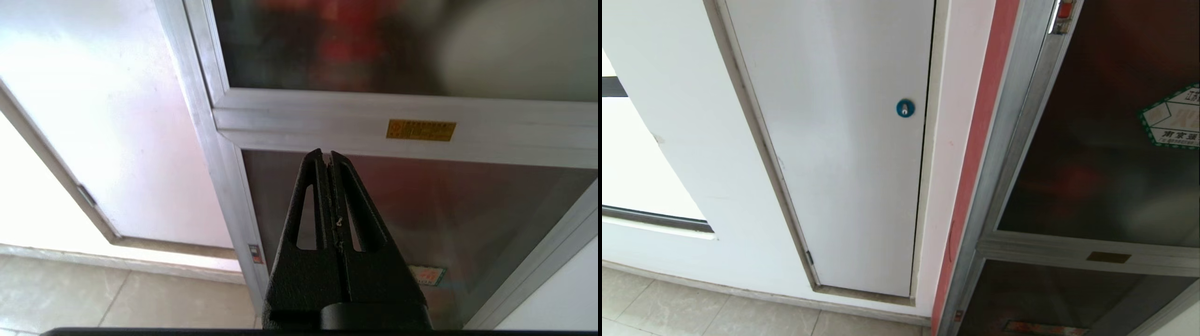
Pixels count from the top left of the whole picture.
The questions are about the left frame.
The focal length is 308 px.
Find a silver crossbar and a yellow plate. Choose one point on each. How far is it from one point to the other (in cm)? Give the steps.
Silver crossbar: at (373, 120), depth ~ 42.8 cm
Yellow plate: at (420, 130), depth ~ 42.4 cm
Offset in the image plane ~ 6.5 cm
Depth offset = 42.8 - 42.4 = 0.4 cm
Distance = sqrt(offset in the image plane**2 + depth offset**2) = sqrt(6.5**2 + 0.4**2) = 6.5 cm
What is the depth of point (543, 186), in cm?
46.6
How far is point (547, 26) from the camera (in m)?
0.331
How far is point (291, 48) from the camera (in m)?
0.388
